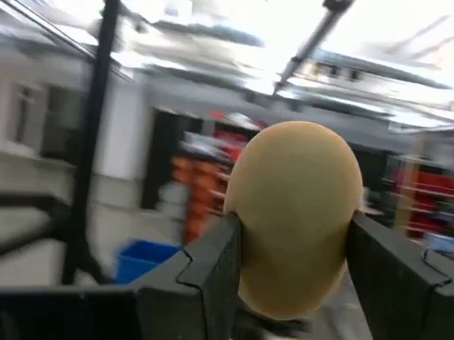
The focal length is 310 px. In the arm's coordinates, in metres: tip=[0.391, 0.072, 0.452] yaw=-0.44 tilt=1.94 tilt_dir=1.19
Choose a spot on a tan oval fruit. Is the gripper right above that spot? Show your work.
Tan oval fruit: at (294, 212)
Going straight down, the gripper lands at: (277, 306)
Offset right in the image ≈ -0.001 m
Offset up in the image ≈ -0.014 m (measured parallel to the ground, though from here the point appears above the landing spot)
Image right, in the arm's axes = (cos(yaw), sin(yaw)) = (cos(-0.44), sin(-0.44)) = (0.905, -0.426)
Image up, in the arm's axes = (-sin(yaw), cos(yaw)) = (0.426, 0.905)
Move = offset right × image right + offset up × image up = -0.001 × (0.905, -0.426) + (-0.014) × (0.426, 0.905) = (-0.007, -0.012) m
New position = tip + move = (0.391, 0.072) + (-0.007, -0.012) = (0.384, 0.060) m
Distance to move = √((-0.007)² + (-0.012)²) = 0.014 m
Lined up (within 0.02 m)? 0.014 < 0.02, so yes
